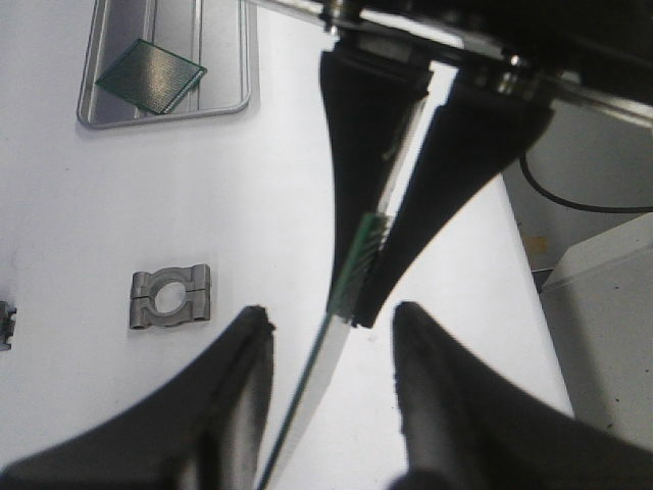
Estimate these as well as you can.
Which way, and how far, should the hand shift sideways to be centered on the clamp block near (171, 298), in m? 0.103m left.
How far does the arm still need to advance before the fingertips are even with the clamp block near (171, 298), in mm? 210mm.
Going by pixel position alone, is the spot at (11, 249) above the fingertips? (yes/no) Yes.
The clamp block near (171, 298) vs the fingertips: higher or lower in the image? Higher.
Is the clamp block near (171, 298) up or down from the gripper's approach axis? Down.
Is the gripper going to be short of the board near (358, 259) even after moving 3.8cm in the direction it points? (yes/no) No.
